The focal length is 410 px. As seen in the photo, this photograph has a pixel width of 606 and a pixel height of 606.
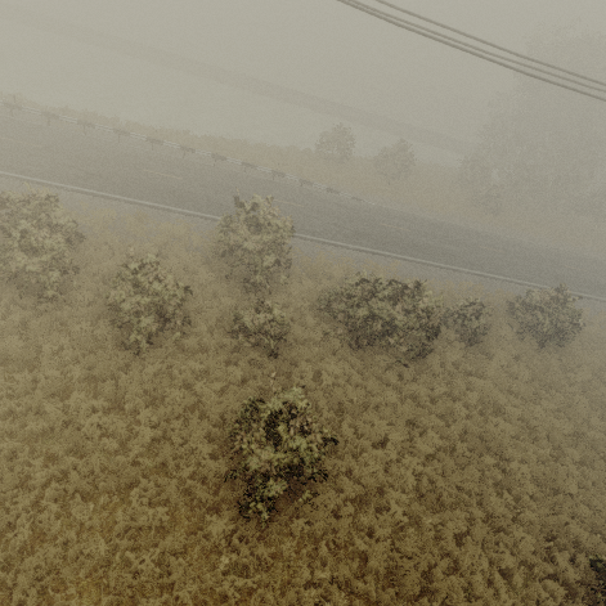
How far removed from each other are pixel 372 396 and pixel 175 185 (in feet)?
51.8

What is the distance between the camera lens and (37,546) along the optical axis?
8.13 metres

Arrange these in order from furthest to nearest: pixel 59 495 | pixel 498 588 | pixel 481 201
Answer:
pixel 481 201, pixel 498 588, pixel 59 495

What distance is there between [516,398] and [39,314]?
718 inches

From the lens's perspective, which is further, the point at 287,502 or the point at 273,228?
the point at 273,228

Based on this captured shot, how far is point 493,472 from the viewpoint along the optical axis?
13.4 meters

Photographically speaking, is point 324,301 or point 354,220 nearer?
point 324,301

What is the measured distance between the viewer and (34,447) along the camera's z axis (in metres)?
10.1

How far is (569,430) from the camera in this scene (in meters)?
15.8

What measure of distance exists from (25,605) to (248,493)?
4.62 metres

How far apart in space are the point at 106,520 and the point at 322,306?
1048cm

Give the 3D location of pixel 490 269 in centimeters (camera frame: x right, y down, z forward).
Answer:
(1186, -217, 2621)

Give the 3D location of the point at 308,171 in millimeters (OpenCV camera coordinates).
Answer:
(364, -9852, 30449)

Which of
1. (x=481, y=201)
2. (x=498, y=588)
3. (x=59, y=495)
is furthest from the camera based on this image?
(x=481, y=201)

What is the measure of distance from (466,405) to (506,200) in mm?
32944

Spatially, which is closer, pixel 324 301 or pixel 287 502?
pixel 287 502

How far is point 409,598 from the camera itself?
10071mm

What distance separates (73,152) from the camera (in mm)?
22243

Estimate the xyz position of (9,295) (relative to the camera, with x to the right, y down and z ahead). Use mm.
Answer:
(-9577, -275, 13258)
